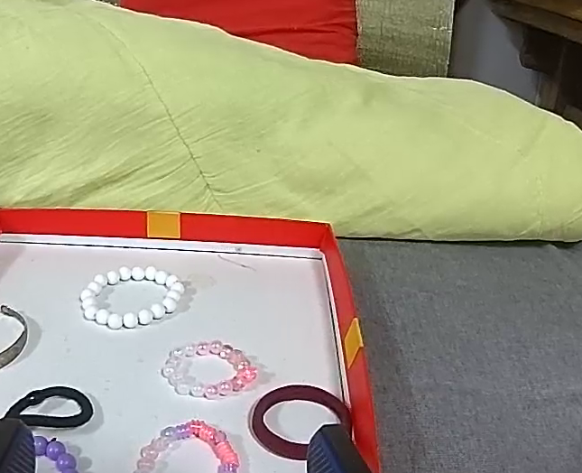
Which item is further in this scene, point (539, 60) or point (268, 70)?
point (539, 60)

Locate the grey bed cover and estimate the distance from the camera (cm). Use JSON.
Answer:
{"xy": [564, 416], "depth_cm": 31.0}

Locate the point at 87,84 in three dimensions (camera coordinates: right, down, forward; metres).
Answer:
(-0.163, -0.129, 0.426)

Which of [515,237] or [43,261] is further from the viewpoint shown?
[515,237]

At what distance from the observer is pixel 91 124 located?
43.3 centimetres

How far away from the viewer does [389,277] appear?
42.0cm

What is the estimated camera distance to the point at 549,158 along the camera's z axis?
1.529 ft

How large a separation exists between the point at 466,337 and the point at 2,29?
466 millimetres

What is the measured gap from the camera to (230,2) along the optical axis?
88.2cm

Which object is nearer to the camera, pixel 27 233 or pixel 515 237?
pixel 27 233

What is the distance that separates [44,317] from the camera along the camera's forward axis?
32.5cm

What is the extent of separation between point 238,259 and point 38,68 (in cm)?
23.4

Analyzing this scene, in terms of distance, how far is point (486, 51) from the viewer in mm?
1057

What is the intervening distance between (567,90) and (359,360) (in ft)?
3.223

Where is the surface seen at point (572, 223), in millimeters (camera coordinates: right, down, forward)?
(268, -17, 475)

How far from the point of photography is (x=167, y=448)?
0.823ft

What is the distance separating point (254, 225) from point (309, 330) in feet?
0.337

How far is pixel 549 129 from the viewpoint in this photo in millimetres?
485
